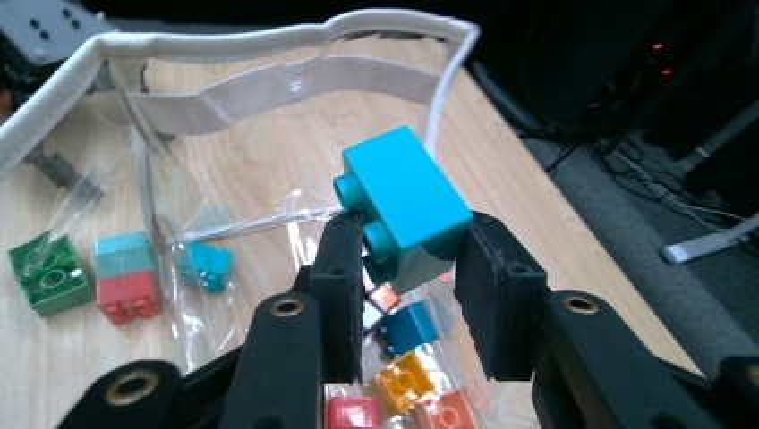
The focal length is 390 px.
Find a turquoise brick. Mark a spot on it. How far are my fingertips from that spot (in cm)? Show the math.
Where the fingertips would meet: pixel (409, 237), depth ≈ 11.2 cm
Turquoise brick: pixel (394, 185), depth ≈ 9.3 cm
Ahead = object depth - fingertip depth = 9.3 - 11.2 = -1.9 cm
Right of the fingertips ≈ -0.5 cm
Down from the fingertips ≈ -1.4 cm
Total distance = √(ahead² + right² + down²) = √((-1.9)² + (-0.5)² + (-1.4)²) = 2.4 cm
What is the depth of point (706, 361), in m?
1.23
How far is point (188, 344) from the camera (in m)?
0.27
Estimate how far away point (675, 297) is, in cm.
135.9
